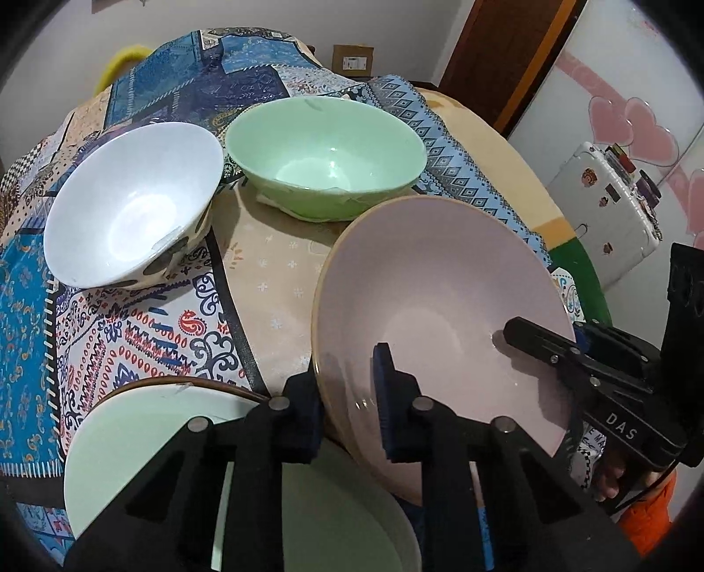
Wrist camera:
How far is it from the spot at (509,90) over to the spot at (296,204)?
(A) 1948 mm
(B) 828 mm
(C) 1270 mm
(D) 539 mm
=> A
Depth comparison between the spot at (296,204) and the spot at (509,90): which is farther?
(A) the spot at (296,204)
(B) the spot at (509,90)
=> B
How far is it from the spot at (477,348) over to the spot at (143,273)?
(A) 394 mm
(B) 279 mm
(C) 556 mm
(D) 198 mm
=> D
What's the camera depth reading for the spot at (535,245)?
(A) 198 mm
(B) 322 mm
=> A
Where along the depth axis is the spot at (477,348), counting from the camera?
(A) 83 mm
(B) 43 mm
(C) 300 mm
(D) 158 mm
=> D
